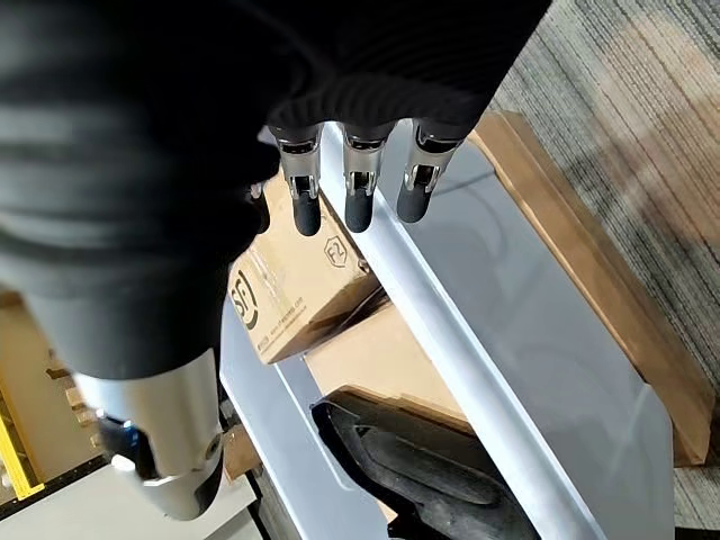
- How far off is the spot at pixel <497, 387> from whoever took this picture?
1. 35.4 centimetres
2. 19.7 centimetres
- 2
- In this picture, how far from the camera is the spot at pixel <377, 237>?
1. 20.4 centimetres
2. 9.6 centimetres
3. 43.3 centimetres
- 1
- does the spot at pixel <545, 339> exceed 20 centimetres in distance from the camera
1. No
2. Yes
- 2
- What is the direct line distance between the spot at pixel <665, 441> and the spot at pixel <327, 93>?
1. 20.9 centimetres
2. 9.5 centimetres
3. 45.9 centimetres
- 3
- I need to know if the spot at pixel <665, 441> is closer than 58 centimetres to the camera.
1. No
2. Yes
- 2
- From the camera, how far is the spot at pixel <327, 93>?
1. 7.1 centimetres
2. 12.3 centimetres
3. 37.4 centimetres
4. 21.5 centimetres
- 1
